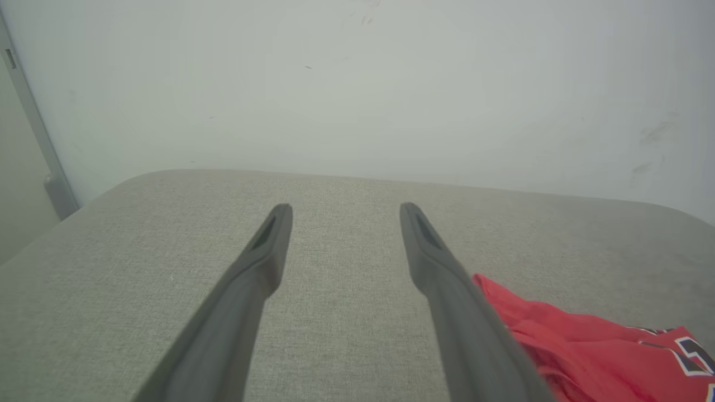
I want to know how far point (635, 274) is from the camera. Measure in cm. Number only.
31.3

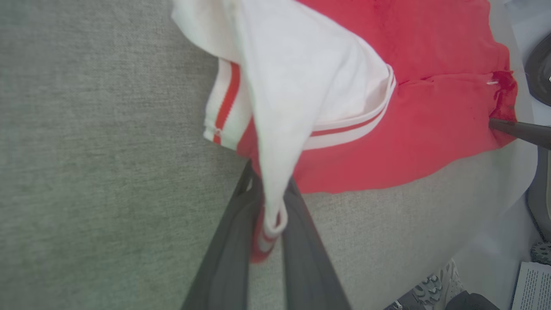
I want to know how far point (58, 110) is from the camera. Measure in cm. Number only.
9.0

